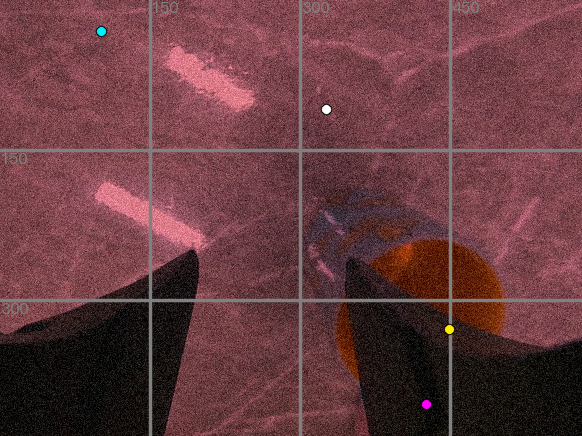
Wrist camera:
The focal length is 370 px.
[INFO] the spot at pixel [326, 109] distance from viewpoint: 10.0 in
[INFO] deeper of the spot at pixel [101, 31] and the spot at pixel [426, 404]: The spot at pixel [101, 31]
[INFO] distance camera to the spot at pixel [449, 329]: 3.1 in
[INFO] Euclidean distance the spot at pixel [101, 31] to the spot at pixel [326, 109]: 6.0 in
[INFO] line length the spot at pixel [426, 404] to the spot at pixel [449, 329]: 0.8 in
